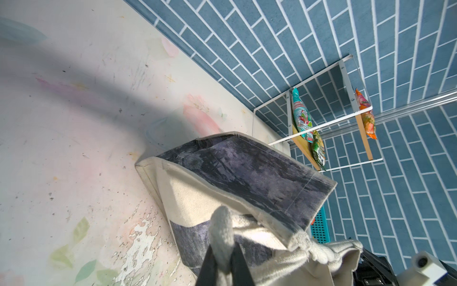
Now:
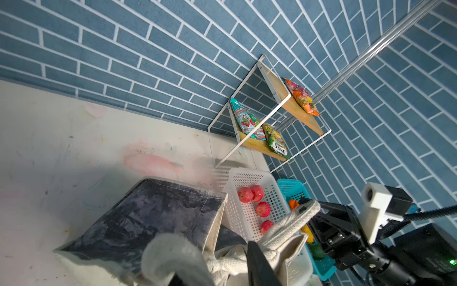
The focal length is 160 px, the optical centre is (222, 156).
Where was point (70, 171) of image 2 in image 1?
[141, 98]
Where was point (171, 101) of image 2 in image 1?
[236, 67]
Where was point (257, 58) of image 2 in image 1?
[341, 57]
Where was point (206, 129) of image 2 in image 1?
[252, 110]
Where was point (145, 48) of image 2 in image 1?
[243, 1]
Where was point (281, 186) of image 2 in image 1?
hidden
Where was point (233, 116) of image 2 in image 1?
[290, 107]
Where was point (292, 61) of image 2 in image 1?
[371, 73]
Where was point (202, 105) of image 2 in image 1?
[262, 85]
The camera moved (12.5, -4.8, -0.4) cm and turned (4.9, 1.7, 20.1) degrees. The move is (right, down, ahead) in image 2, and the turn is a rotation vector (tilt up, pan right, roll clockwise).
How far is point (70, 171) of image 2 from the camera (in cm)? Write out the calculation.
Same point in image 1: (141, 98)
Lens distortion: small
Without the rotation = (141, 98) rotated by (-4.9, -1.7, -20.1) degrees = (124, 144)
Shift in x = 124 - 70 = 54 px
Pixels from centre = 124 - 222 = -98 px
Depth = (focal length * move right - pixels from centre * move ahead) / shift = (160 * 12.5 - (-98) * (-0.4)) / 54 = (2000 - 39.2) / 54 = 1960.8 / 54 = 36.3 cm
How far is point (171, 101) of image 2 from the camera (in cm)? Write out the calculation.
Same point in image 1: (236, 67)
Lens distortion: small, but non-square pixels can throw off triangulation
Depth ≈ 58.3 cm
